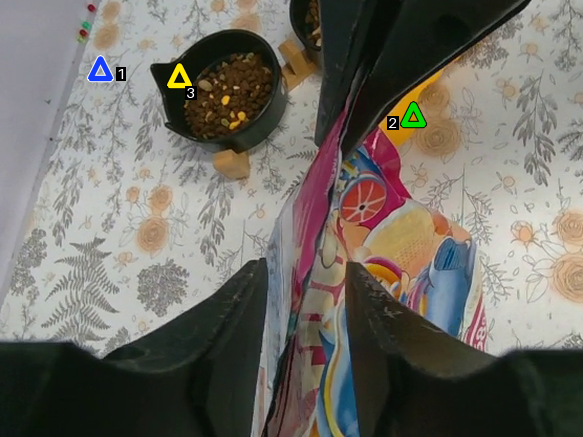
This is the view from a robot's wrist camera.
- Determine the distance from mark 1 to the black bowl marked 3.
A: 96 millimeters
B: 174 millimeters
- B
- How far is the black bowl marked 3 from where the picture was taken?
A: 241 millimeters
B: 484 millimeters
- B
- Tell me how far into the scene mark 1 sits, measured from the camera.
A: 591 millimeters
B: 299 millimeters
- A
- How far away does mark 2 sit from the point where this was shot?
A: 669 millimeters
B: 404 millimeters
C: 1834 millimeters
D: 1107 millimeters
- B
